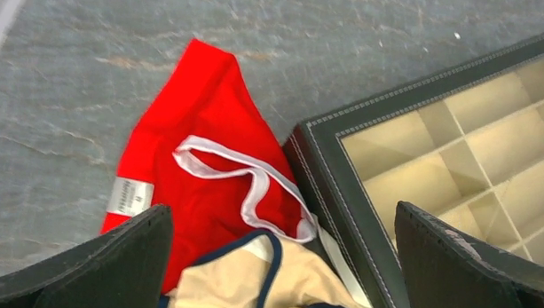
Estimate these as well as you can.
Question: I want to know how far pixel (453,241) is from pixel (152,104). In inches, please. Number only.
Answer: 12.9

Question: Depth reading at pixel (152,104) (inches)? Number only.
Answer: 14.7

Question: What's the z-distance of pixel (453,241) from the camera (inches)? Number only.
Answer: 3.9

